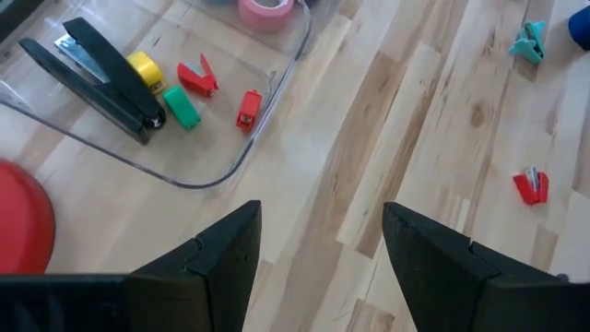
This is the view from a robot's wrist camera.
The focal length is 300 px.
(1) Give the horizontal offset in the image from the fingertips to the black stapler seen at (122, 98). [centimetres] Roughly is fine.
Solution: Looks like 16 centimetres left.
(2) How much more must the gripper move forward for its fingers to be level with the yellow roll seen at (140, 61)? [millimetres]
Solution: Approx. 194 millimetres.
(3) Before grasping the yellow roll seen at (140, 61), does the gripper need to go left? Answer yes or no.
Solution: Yes
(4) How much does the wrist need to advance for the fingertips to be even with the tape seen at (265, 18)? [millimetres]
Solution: I'd say 279 millimetres.
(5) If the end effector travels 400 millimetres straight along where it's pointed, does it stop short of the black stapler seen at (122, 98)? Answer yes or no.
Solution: No
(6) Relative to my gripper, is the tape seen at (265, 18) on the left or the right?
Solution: I'd say left.
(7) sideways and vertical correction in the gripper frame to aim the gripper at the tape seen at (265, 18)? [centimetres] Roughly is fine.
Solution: It's 5 centimetres left and 10 centimetres up in the gripper's frame.
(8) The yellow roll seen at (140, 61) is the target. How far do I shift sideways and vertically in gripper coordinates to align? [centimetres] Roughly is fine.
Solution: You'd move 16 centimetres left and 5 centimetres up.
